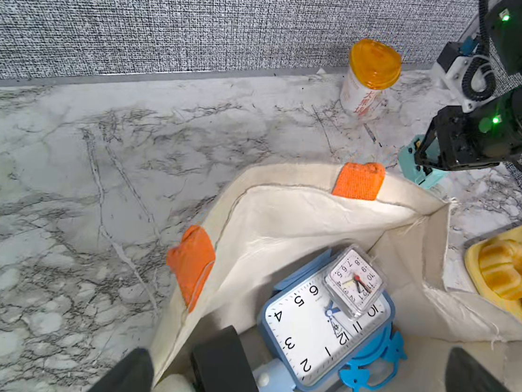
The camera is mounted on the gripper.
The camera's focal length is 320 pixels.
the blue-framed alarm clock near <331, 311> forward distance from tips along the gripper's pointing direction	19.9 cm
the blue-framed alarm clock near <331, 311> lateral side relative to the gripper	Right
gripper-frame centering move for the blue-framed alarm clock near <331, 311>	4.4 cm to the right, 19.6 cm down
